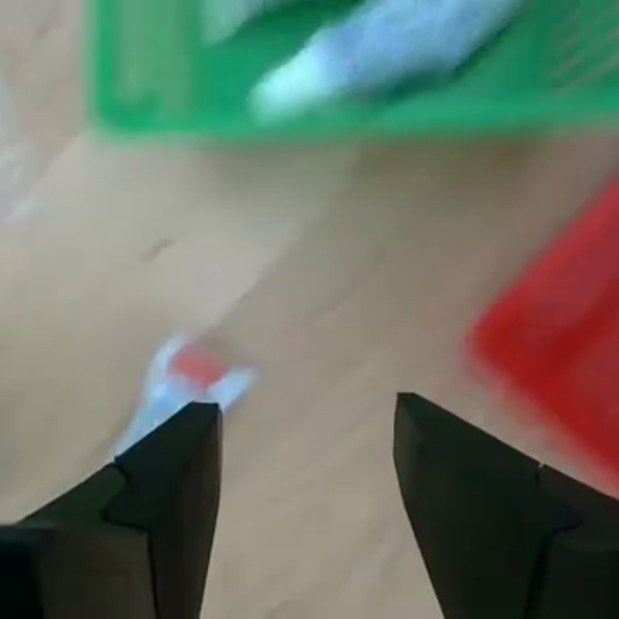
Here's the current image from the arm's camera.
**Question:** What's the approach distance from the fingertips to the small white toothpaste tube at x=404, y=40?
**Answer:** 95 mm

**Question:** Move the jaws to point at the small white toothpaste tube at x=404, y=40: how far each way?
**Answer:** 37 mm to the right, 77 mm up

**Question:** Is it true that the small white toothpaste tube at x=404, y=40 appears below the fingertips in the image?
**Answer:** no

